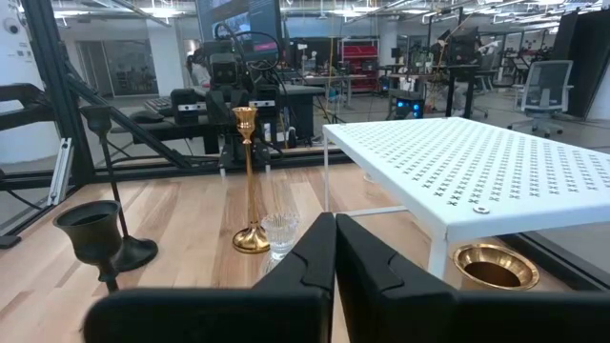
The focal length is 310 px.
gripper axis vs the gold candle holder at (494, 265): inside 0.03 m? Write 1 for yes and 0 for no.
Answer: 0
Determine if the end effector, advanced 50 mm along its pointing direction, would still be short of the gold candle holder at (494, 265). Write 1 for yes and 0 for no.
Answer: 0
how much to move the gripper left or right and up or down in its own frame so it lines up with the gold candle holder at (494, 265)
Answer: right 0.075 m, down 0.032 m
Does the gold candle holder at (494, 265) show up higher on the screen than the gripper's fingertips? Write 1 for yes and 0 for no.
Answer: 0
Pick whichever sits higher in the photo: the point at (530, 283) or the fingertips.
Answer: the fingertips
